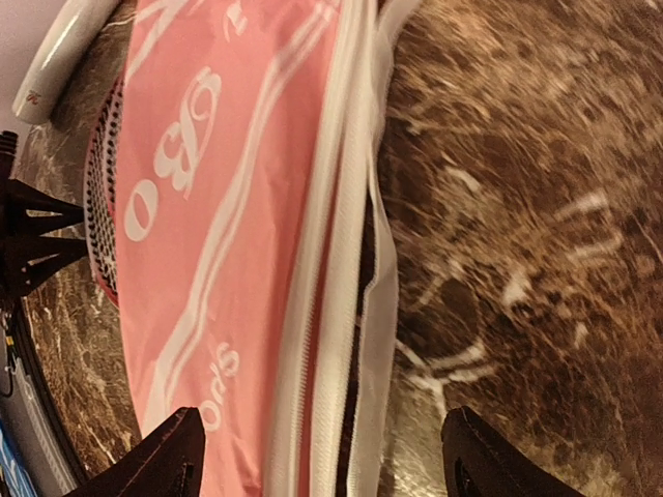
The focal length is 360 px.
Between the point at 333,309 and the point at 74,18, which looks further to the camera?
the point at 74,18

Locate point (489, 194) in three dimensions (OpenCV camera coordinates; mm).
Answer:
(64, -21, 125)

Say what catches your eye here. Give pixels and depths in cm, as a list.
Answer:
- tube [62,41]: 32.0 cm

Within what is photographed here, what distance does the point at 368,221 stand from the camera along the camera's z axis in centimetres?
14.8

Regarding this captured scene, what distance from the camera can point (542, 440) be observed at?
0.104 meters

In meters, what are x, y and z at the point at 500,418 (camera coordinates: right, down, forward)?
(0.068, 0.065, 0.113)

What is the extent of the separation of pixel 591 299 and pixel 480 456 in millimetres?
75

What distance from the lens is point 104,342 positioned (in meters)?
0.245

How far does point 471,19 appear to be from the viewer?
5.19 inches

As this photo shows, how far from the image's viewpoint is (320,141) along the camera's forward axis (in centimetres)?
13.9

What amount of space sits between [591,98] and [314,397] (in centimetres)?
16.5

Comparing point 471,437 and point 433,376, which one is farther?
point 433,376

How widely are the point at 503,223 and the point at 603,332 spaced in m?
0.057

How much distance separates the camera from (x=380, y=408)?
0.447ft

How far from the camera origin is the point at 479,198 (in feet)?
0.416

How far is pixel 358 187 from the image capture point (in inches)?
5.33

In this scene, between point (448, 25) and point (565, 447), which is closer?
point (565, 447)

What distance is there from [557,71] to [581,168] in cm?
4.4
